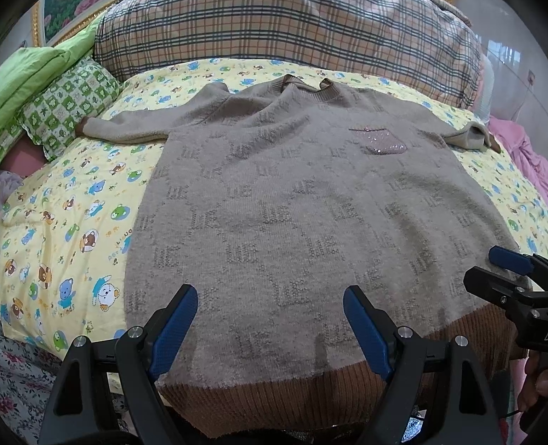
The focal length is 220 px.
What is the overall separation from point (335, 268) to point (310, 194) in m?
0.08

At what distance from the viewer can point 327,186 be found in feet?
0.74

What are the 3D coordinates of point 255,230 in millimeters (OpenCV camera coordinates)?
(-16, 7, 192)

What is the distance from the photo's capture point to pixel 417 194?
217 millimetres

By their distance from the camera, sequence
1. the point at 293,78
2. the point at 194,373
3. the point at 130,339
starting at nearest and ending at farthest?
the point at 130,339 → the point at 194,373 → the point at 293,78

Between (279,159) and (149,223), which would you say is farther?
(279,159)

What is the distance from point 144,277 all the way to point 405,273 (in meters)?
0.23

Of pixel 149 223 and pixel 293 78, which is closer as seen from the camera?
pixel 149 223

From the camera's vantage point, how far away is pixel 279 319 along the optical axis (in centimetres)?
14.5

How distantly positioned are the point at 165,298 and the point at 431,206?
28.6cm

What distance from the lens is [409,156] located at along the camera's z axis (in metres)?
0.27

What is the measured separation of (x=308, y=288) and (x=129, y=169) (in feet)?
0.97

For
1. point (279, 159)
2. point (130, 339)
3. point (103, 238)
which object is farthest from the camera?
point (279, 159)

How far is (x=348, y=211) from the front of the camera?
20.7 cm

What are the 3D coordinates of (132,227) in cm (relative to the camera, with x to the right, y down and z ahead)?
(-14.9, 0.5, 19.6)

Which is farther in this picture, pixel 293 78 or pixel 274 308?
pixel 293 78

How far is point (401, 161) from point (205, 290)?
11.50 inches

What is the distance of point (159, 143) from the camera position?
31.3 centimetres

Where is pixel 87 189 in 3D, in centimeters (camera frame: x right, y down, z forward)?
(-28.6, -5.4, 24.1)

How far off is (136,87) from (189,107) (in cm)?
36.0

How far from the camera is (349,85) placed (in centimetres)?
45.4

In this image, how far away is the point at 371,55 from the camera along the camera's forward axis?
1.492 ft

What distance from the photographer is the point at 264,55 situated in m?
0.49
